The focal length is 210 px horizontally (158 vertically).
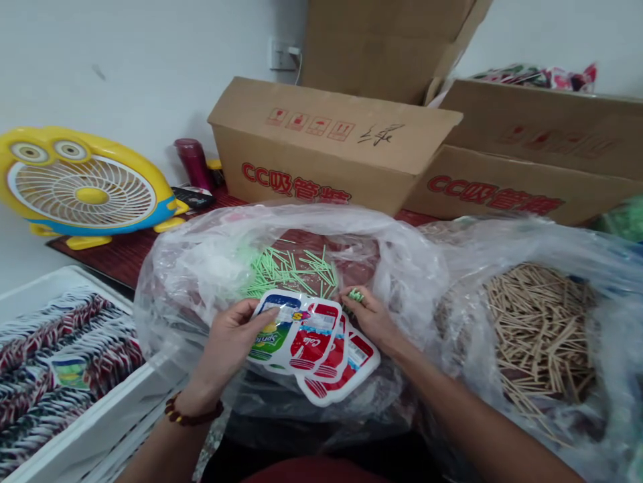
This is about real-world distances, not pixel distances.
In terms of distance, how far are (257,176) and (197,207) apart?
208 mm

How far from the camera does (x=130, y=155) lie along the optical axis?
13.94 inches

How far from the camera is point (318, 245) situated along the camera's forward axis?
1.757ft

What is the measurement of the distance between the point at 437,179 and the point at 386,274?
41.5 cm

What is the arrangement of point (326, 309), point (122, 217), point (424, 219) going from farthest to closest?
point (424, 219), point (122, 217), point (326, 309)

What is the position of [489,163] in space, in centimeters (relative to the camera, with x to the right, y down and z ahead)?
(39.7, -24.7, 54.2)

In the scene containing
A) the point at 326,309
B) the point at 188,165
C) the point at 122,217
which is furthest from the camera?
the point at 188,165

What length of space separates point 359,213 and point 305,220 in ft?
0.321

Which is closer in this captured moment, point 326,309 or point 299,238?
point 326,309

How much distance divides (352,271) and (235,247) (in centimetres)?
26.7

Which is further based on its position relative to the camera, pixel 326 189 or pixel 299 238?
pixel 299 238

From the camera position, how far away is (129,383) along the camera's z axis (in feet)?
1.088

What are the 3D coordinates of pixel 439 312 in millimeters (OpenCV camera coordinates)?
(208, 167, 392)

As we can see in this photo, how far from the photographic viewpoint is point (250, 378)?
0.323 metres

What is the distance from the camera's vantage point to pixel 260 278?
0.425m

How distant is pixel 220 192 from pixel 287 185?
0.297 m

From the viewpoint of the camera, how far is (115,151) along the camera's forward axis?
0.333m

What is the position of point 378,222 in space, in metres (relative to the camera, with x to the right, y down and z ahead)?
(0.095, -0.044, 0.370)

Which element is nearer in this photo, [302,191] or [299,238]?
[302,191]

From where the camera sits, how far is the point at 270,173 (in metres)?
0.486

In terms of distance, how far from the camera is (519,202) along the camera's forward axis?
0.599 m

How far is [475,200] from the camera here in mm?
635

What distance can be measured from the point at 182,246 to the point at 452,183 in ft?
2.242
